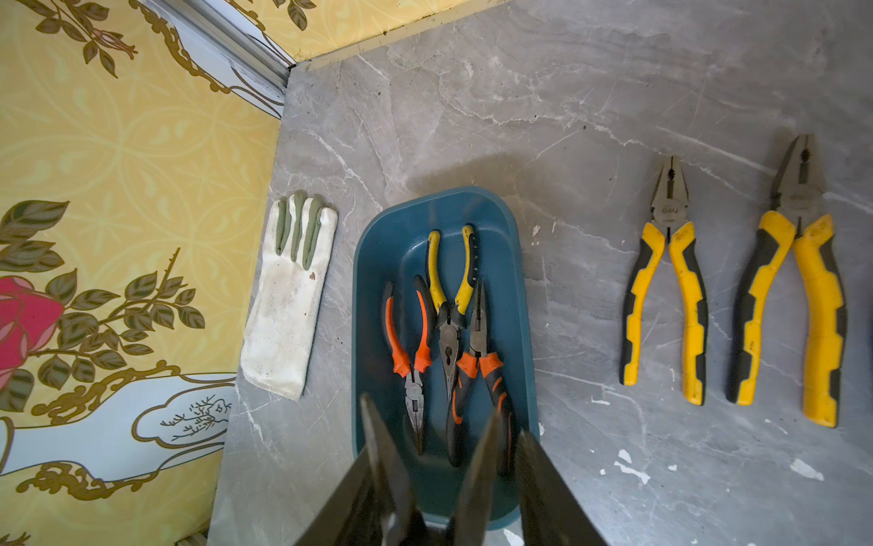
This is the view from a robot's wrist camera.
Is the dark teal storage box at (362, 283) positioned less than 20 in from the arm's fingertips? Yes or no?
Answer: yes
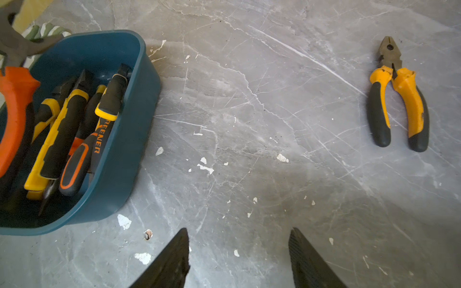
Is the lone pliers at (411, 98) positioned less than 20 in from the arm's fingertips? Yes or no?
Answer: yes
